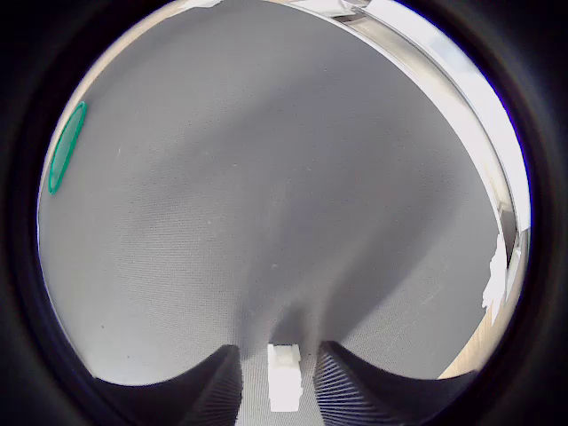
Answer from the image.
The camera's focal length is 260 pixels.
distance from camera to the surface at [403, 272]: 88 mm
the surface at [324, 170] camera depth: 89 mm
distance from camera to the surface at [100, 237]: 82 mm
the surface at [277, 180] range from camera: 88 mm
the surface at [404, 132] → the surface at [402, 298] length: 71 mm
